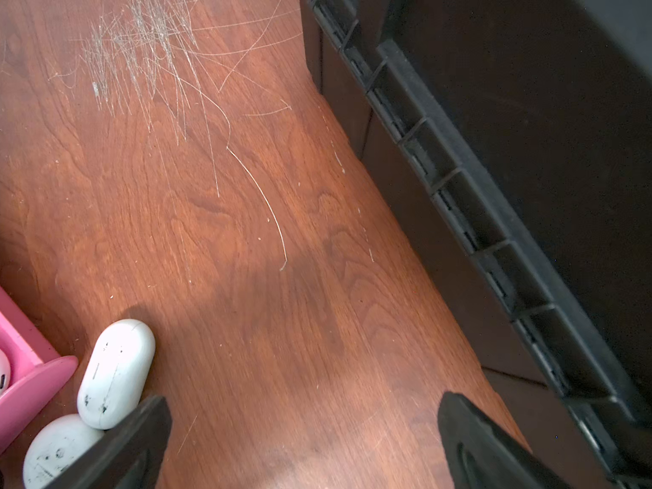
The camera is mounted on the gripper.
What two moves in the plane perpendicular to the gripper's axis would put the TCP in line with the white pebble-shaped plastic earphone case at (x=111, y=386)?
0.131 m to the left / 0.071 m down
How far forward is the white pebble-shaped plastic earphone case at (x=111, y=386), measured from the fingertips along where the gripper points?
0.068 m
